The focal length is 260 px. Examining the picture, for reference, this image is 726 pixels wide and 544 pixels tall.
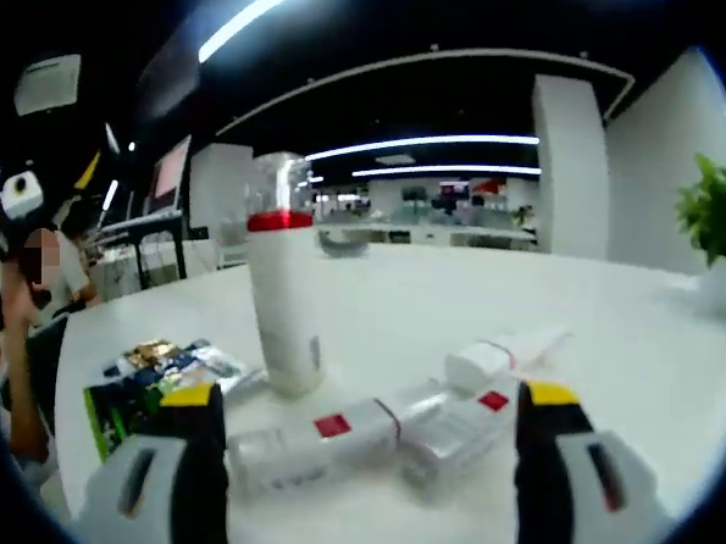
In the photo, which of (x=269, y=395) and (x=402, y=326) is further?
(x=402, y=326)

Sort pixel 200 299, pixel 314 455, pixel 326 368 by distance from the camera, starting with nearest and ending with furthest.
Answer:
pixel 314 455, pixel 326 368, pixel 200 299

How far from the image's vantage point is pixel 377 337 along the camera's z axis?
0.888ft

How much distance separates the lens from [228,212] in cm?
429.2

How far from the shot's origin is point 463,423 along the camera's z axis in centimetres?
10.0

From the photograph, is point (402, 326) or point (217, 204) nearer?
point (402, 326)

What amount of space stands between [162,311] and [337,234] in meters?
2.485

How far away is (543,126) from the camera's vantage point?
209.8 cm

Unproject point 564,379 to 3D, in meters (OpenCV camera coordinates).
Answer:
(0.172, 0.092, 0.154)

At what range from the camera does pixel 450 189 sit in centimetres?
488.4

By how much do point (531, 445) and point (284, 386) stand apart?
0.157 meters

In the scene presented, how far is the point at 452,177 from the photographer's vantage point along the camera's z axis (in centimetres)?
482.3

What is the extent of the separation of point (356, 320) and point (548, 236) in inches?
117.05

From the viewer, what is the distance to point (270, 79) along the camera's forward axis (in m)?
2.477

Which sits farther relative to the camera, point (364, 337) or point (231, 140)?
point (231, 140)

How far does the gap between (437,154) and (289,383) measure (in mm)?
5534

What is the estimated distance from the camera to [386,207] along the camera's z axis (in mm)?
5381

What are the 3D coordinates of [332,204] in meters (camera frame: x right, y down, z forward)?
(-0.708, -1.564, 5.750)

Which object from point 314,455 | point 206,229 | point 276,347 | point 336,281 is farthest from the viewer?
point 206,229

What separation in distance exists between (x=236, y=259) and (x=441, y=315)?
110.68 inches

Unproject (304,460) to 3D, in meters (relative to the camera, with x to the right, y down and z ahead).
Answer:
(-0.026, 0.081, 0.087)

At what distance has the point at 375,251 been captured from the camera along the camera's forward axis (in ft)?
3.041

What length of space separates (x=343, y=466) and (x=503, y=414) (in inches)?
3.31
